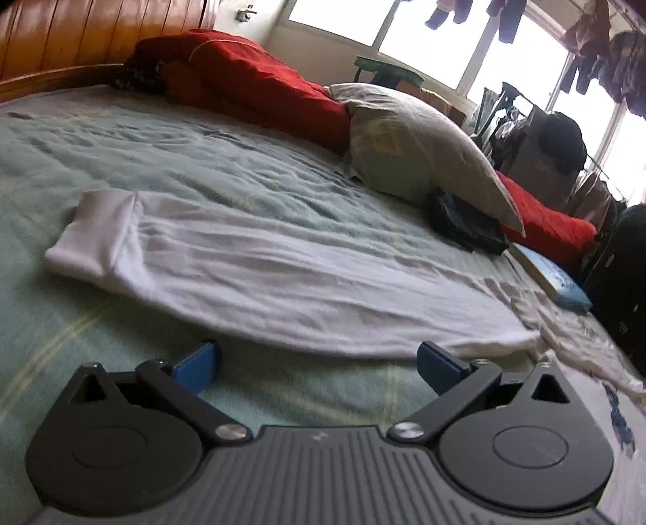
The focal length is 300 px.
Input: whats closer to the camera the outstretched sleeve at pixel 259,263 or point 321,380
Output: Point 321,380.
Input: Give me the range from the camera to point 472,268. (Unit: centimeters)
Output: 40.2 cm.
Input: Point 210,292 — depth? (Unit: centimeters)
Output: 16.1 cm.
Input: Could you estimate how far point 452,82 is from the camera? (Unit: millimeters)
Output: 1901 mm.
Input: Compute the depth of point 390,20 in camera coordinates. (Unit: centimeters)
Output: 168.4 cm.
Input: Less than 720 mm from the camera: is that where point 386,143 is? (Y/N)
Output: Y.
